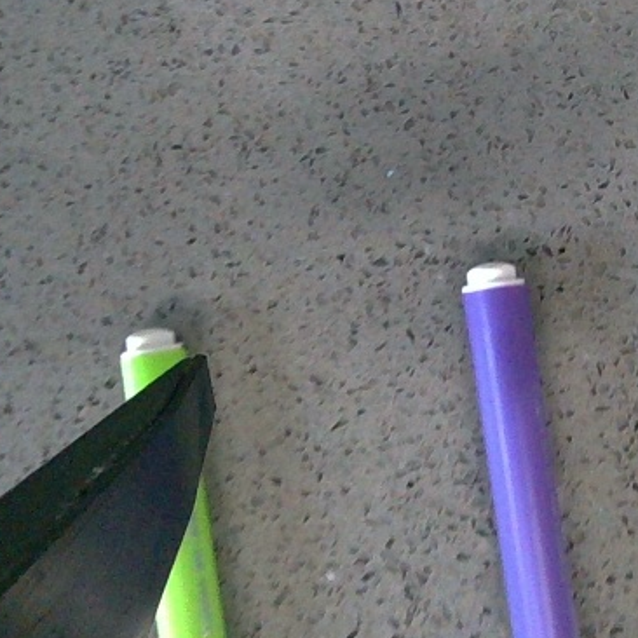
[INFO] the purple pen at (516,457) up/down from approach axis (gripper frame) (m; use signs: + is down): +0.051
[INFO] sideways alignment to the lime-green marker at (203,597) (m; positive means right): -0.060
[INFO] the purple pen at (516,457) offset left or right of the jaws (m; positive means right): +0.013
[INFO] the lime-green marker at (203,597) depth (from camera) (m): 0.164
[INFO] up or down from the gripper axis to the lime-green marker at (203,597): down
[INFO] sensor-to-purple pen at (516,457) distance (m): 0.156
